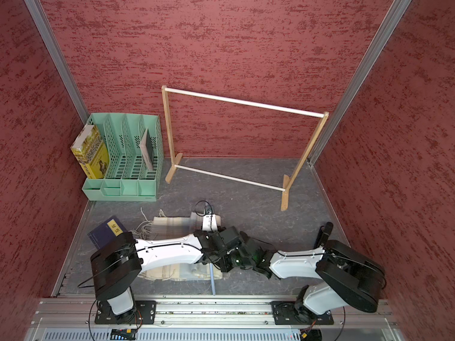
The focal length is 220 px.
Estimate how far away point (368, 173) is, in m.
0.864
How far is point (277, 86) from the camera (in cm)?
93.9
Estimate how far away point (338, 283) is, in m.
0.449
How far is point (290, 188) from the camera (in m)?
1.056
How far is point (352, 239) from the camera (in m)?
0.959
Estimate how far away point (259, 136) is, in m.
1.162
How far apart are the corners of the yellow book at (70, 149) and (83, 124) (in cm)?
14.6
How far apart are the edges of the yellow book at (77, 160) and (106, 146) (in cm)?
17.0
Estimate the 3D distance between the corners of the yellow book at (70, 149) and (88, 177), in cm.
15.8
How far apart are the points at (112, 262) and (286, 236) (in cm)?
73.6
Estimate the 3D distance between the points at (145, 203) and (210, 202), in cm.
31.3
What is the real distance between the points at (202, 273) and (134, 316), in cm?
26.7
